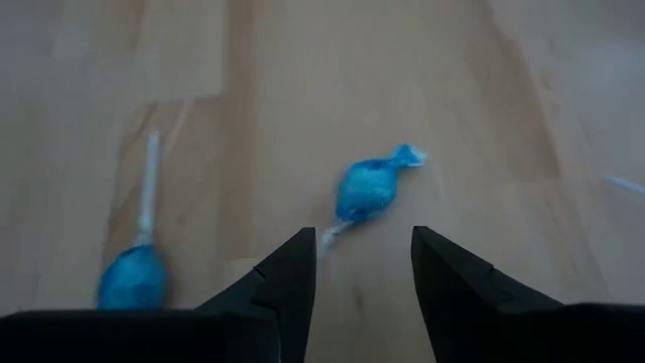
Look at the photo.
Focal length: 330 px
Compared with the small blue lollipop located at column 133, row 285, which side is the crinkled blue wrapper located at column 366, row 196 on in the image, left or right?
[1] left [2] right
=> [2] right
In the image, to move the crinkled blue wrapper located at column 366, row 196 to the small blue lollipop located at column 133, row 285, is the direction down or up?
[1] down [2] up
=> [1] down
